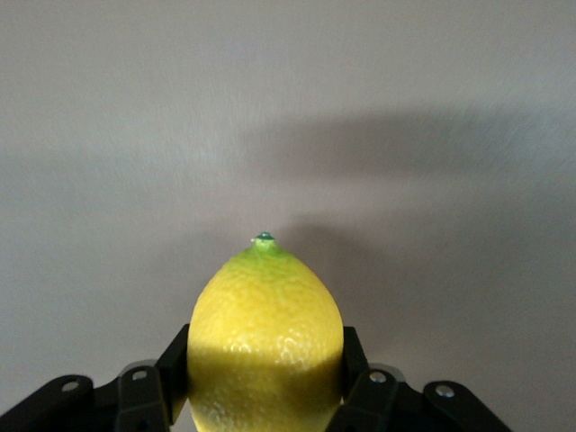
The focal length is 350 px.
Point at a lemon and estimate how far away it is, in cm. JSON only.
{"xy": [266, 339], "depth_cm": 11.4}
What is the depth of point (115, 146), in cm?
18.0
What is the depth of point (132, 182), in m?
0.184
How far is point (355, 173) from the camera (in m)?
0.176
